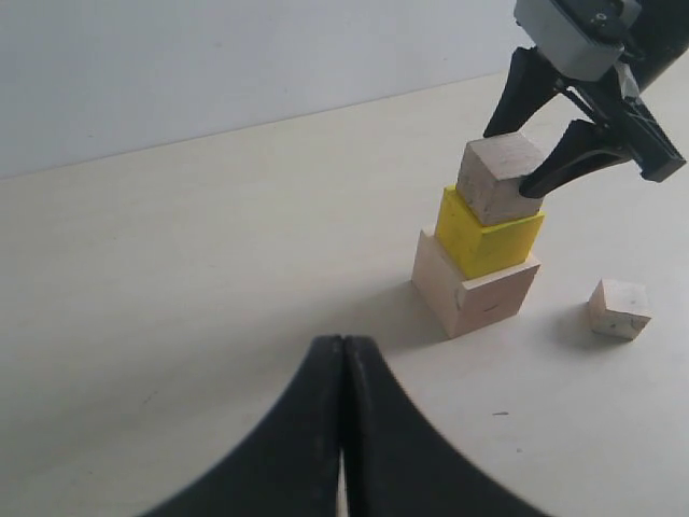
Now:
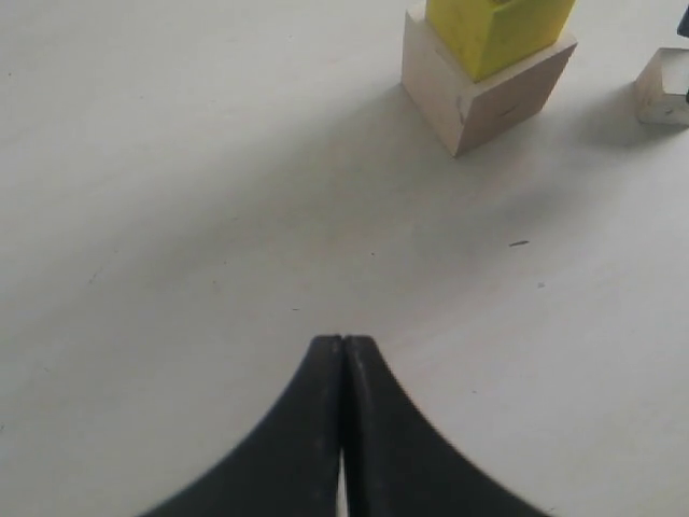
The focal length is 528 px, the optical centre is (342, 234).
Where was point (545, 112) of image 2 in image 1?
[520, 315]
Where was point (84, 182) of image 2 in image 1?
[155, 323]
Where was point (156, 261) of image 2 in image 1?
[202, 391]
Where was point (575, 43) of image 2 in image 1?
[538, 264]
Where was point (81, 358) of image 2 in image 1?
[123, 467]
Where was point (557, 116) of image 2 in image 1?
[529, 320]
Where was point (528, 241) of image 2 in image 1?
[508, 413]
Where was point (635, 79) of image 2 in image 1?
[588, 300]
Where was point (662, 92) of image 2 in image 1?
[605, 308]
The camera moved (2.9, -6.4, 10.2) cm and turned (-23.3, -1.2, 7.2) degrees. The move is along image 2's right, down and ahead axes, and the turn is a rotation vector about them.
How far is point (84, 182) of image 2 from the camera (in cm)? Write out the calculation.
In image 1: (155, 323)
Lens distortion: small
Corrected for the turn = (155, 323) rotated by (23.3, 1.2, -7.2) degrees = (165, 128)
Shift in x = 165 − 84 = 81 px
Pixels from centre = 165 − 342 = -177 px
Depth = (focal length × move right − pixels from centre × move ahead) ÷ shift = (528 × 2.9 − (-177) × 10.2) ÷ 81 = (1531.2 − (-1805.4)) ÷ 81 = 3336.6 ÷ 81 = 41.2 cm
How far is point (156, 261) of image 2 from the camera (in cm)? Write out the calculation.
In image 1: (202, 391)
Lens distortion: small
Corrected for the turn = (202, 391) rotated by (23.3, 1.2, -7.2) degrees = (226, 187)
Shift in y = 187 − 261 = -74 px
Pixels from centre = 187 − 234 = -47 px
Depth = (focal length × move down − pixels from centre × move ahead) ÷ shift = (528 × (-6.4) − (-47) × 10.2) ÷ (-74) = (-3379.2 − (-479.4)) ÷ (-74) = -2899.8 ÷ (-74) = 39.2 cm
